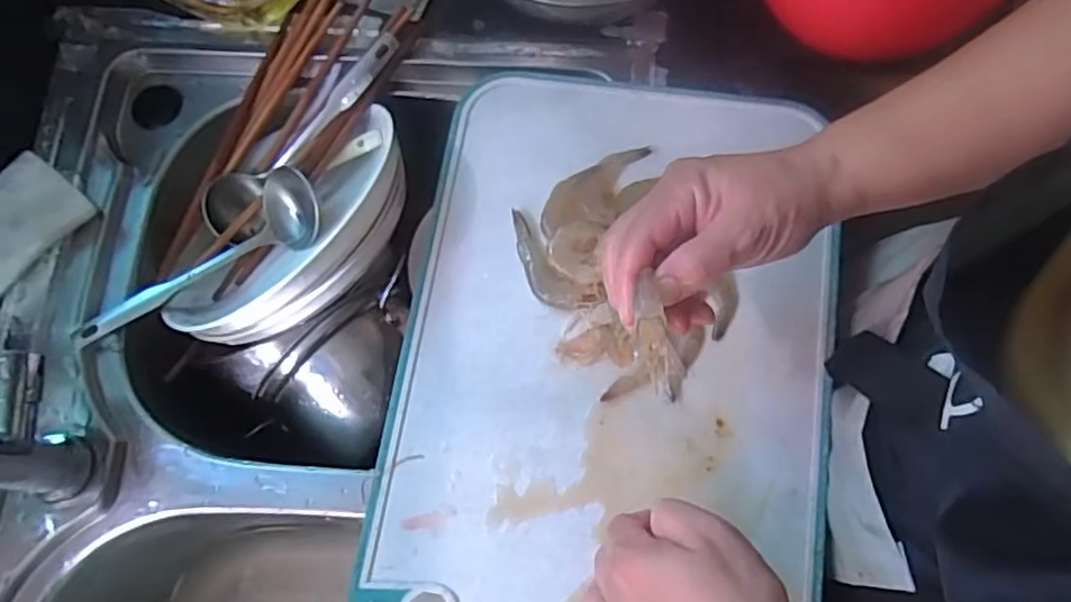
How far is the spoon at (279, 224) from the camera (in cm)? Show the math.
Edge pixels: (81, 330), (319, 221)
Real span parallel to the image plane ≈ 18.1 cm
Span in pixels = √((319 − 81)² + (330 − 221)²) = 262 px
Focal length ≈ 700 px
Depth = focal length × real span ÷ span in pixels = 700 × 18.1 ÷ 262 = 48.4 cm
